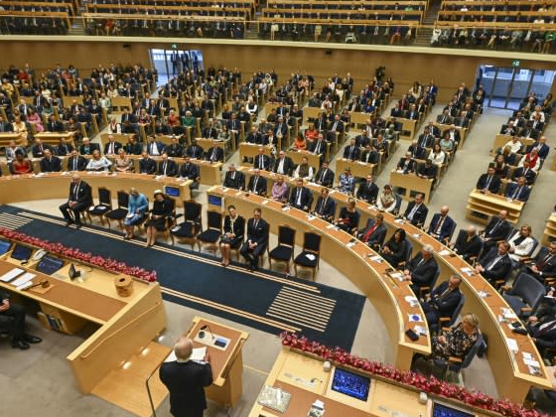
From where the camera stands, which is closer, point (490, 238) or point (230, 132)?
point (490, 238)

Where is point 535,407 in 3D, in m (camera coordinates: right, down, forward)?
(3.05, 2.35, 4.55)

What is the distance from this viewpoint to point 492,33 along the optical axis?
525 inches

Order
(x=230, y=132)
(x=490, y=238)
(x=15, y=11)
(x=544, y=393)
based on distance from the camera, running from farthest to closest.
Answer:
(x=15, y=11), (x=230, y=132), (x=490, y=238), (x=544, y=393)

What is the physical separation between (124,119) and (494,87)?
1454cm

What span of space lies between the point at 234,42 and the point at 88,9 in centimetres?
843

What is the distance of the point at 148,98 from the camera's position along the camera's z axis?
14.9 meters

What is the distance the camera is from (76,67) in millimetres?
18857

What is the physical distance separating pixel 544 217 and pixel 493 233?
274 centimetres

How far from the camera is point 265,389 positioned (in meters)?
3.73

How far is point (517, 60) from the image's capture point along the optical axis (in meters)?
13.5

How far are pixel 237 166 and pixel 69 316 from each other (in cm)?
709

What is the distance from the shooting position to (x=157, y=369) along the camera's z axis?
4583mm

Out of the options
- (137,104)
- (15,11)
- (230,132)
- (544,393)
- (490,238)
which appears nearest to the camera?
(544,393)

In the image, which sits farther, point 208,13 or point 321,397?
point 208,13

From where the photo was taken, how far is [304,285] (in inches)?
268

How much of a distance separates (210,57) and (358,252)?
1538cm

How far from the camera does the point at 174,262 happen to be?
7.42 m

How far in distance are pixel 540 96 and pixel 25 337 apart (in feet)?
61.0

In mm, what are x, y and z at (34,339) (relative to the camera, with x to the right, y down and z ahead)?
(-3345, 1790, 5348)

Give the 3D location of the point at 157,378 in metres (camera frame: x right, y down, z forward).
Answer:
(-1.49, 2.11, 4.83)

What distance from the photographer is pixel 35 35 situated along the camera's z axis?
56.6ft

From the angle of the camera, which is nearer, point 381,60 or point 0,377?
point 0,377
